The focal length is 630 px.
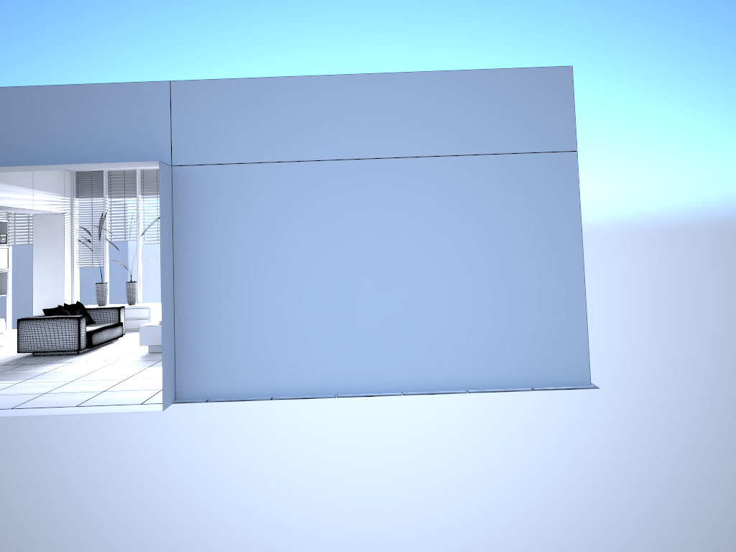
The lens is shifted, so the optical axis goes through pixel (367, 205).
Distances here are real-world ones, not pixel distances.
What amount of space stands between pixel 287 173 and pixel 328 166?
39 centimetres

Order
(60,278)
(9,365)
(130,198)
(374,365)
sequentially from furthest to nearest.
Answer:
(130,198)
(60,278)
(9,365)
(374,365)

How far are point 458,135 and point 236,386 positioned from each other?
3177 mm

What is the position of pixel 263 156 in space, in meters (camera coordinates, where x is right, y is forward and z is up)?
(-1.01, 6.09, 0.47)

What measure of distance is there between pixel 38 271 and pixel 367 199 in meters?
8.65

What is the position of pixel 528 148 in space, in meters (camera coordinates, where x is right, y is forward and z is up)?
(1.54, 6.08, 0.55)

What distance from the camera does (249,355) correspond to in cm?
597

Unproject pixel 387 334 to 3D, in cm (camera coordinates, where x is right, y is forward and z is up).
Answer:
(19, 598, -122)

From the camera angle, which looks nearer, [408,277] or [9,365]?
[408,277]

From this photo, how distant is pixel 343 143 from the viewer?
610cm

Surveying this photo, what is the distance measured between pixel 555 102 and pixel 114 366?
6.10m

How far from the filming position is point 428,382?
19.5 ft

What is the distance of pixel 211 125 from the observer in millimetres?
6117

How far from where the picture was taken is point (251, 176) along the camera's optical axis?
6080 millimetres

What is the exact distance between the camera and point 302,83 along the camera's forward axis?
6.14 meters

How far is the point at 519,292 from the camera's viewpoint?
6.00 meters

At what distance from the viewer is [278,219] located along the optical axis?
605cm

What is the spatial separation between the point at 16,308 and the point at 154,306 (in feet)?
30.8

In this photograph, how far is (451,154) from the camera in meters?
6.08

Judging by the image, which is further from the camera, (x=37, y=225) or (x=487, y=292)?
(x=37, y=225)

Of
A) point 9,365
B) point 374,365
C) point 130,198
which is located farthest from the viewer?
point 130,198

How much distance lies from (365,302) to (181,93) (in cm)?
269

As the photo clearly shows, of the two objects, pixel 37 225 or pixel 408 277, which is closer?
pixel 408 277
